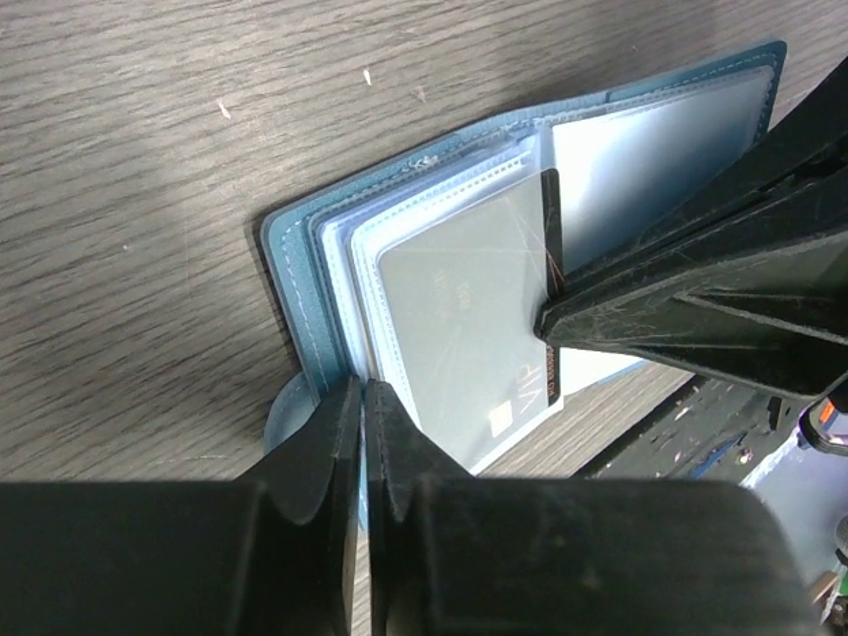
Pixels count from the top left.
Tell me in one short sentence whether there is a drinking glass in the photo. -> No, there is no drinking glass in the photo.
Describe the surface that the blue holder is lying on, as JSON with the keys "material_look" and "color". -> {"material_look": "wood grain", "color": "greyish brown"}
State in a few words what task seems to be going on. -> Handling a card holder's clear sleeves
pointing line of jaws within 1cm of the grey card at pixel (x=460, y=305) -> No.
